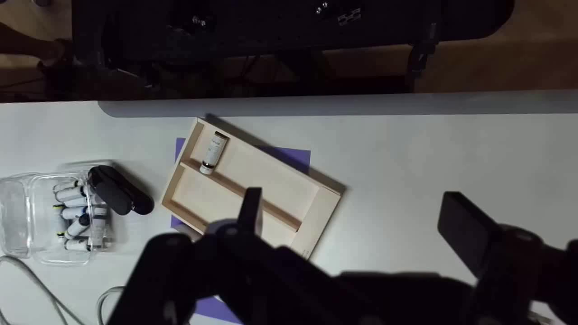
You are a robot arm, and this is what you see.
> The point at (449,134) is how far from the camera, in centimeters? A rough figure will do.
~51 centimeters
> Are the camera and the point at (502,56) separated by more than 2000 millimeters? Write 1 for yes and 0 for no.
0
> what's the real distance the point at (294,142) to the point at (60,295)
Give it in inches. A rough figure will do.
~24 inches
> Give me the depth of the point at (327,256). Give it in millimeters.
~558 millimeters
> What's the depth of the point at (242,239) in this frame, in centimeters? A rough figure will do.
~11 centimeters
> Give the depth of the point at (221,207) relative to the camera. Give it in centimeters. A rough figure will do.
~60 centimeters
